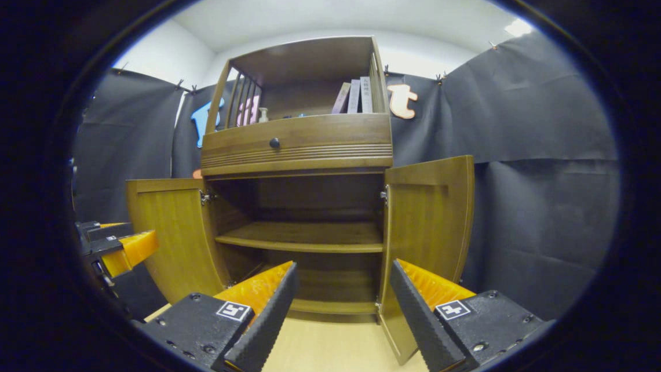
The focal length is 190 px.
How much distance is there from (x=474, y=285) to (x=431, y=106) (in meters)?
1.28

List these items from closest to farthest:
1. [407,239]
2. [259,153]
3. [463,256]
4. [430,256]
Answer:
[463,256]
[430,256]
[407,239]
[259,153]

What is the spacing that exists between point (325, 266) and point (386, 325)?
0.51m

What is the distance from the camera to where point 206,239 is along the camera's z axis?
478mm

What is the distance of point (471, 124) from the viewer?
746 mm

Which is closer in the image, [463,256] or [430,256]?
[463,256]

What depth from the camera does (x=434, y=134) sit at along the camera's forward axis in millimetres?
1002

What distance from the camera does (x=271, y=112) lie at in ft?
2.91

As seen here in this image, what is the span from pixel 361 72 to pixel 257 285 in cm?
98.1

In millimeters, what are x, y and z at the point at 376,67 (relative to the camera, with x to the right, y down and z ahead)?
(146, -454, 485)

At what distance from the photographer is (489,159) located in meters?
0.63

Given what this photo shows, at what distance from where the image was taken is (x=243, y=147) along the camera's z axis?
46.2 cm

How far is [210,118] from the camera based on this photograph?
19.68 inches

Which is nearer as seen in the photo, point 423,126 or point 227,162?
point 227,162

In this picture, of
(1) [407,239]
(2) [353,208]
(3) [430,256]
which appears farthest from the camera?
(2) [353,208]

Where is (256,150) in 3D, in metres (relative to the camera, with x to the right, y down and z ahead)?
(-0.199, -0.109, 0.458)

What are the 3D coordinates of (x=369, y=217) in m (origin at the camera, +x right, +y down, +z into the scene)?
(0.174, 0.161, 0.805)

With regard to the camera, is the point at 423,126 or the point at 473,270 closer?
the point at 473,270

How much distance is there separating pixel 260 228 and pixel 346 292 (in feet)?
1.47

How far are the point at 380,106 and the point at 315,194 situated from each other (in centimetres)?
52.0

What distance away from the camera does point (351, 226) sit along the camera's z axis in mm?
667

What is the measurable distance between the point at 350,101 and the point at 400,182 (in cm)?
49.5

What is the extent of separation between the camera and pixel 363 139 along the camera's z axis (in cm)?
42.5
